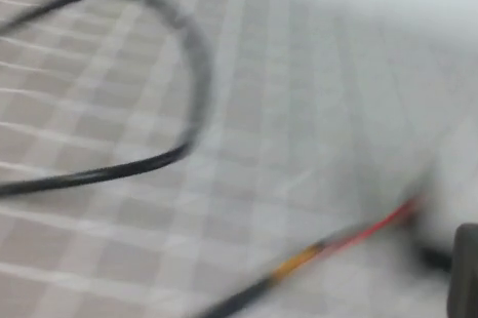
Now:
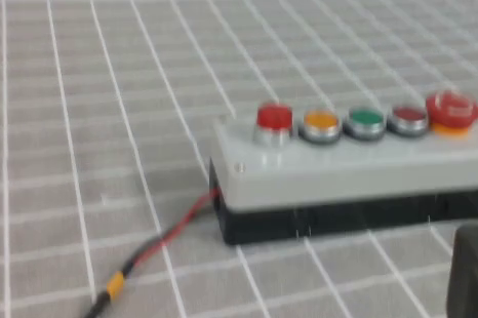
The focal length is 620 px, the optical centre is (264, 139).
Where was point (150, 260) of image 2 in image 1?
[341, 248]
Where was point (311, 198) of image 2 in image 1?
out of view
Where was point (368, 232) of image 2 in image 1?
out of view
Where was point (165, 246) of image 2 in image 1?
[359, 241]
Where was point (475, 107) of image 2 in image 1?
out of view
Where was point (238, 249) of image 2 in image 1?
[438, 271]
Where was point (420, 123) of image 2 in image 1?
out of view
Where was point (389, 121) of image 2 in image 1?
out of view
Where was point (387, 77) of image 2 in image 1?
out of view
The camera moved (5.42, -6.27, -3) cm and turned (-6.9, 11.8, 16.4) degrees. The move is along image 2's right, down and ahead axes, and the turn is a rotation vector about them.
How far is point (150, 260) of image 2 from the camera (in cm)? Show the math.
In image 1: (341, 248)
Lens distortion: small
Corrected for the turn = (341, 248) rotated by (6.9, -11.8, -16.4) degrees = (231, 165)
Shift in y = 165 - 260 = -95 px
Pixels from centre = 165 - 139 = 26 px
Depth = (focal length * move down - pixels from centre * move ahead) / shift = (620 * (-6.27) - 26 * (-3)) / (-95) = (-3887.4 - (-78)) / (-95) = -3809.4 / (-95) = 40.1 cm
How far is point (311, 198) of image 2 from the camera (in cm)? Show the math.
In image 1: out of view, so can't triangulate
Estimated depth ≈ 40.7 cm
